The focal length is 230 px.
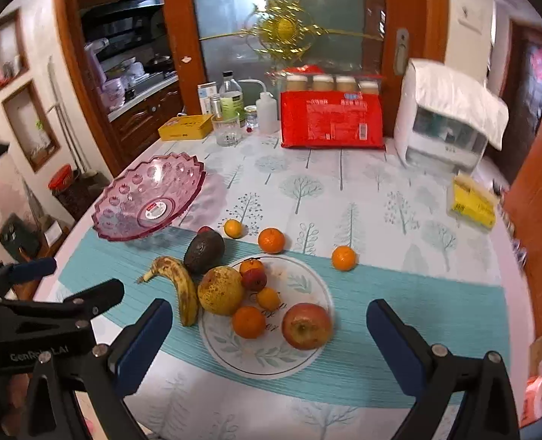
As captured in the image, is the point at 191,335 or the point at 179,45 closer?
the point at 191,335

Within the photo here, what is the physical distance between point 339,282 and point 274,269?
108 millimetres

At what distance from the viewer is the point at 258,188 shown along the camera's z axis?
515 mm

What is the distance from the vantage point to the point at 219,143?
0.659 m

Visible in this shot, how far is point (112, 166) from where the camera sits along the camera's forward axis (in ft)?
4.007

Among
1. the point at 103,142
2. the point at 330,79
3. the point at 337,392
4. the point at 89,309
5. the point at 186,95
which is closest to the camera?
the point at 89,309

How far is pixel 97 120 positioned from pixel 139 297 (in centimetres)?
123.2

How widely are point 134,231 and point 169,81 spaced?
170.7 centimetres

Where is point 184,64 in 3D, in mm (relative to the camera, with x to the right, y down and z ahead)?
(-319, -588, 683)

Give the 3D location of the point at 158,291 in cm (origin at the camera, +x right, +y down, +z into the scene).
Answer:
(-19.6, 12.2, 35.6)

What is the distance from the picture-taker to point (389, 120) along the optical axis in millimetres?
625

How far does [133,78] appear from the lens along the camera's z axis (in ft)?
4.121

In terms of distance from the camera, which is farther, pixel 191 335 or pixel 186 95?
pixel 186 95

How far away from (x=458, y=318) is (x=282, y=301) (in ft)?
1.047

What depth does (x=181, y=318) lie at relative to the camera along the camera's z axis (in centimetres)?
30.5

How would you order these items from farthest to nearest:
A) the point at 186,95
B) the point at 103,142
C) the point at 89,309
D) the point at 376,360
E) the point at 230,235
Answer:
1. the point at 103,142
2. the point at 186,95
3. the point at 230,235
4. the point at 376,360
5. the point at 89,309

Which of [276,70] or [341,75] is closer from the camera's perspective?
[341,75]

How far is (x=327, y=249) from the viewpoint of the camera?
398 mm

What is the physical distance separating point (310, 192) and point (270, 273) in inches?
8.30

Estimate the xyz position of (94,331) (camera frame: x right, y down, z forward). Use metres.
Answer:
(-0.327, 0.200, 0.297)

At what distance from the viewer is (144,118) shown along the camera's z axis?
1419 millimetres

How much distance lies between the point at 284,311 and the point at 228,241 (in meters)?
0.168

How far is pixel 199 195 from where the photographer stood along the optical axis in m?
0.514
